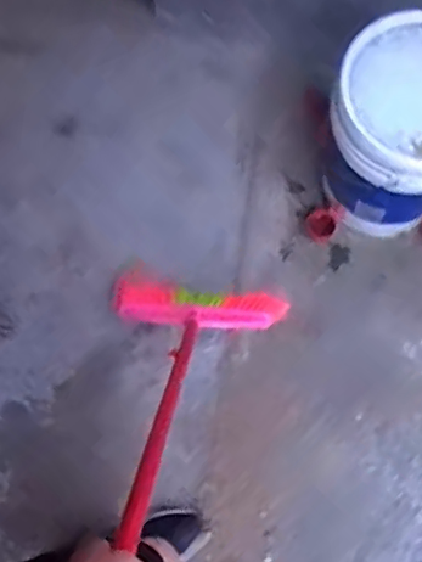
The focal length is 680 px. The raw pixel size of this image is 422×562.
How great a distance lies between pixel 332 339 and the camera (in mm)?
1436

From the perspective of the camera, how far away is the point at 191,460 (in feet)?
4.406

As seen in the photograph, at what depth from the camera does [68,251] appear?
4.903 ft

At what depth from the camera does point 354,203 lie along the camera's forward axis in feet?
4.591

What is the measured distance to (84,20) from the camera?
1.593 metres

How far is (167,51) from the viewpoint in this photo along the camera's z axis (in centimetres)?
157.8

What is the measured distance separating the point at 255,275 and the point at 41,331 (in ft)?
1.536

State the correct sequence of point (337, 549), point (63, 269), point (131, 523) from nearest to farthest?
1. point (131, 523)
2. point (337, 549)
3. point (63, 269)

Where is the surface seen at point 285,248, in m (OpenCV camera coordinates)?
(0.164, -0.070, 1.491)

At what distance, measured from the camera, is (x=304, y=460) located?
4.487 ft

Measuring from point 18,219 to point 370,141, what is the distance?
2.559 feet

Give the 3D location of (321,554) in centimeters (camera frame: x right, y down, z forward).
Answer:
(22.2, 55.0, 131.4)

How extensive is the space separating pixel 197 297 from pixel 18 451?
478 millimetres

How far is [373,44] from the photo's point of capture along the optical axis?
1.190 meters

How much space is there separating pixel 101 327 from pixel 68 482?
0.321 m

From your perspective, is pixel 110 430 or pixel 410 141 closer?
pixel 410 141

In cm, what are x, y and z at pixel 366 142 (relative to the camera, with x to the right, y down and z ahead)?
(27.2, -24.0, 119.0)

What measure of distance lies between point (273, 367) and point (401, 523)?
41.2cm

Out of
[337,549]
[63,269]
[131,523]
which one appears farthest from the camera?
[63,269]

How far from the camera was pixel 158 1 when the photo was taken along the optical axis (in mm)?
1550

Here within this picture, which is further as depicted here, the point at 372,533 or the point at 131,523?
the point at 372,533

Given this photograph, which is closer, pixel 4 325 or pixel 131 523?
pixel 131 523

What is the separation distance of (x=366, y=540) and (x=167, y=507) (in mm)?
410
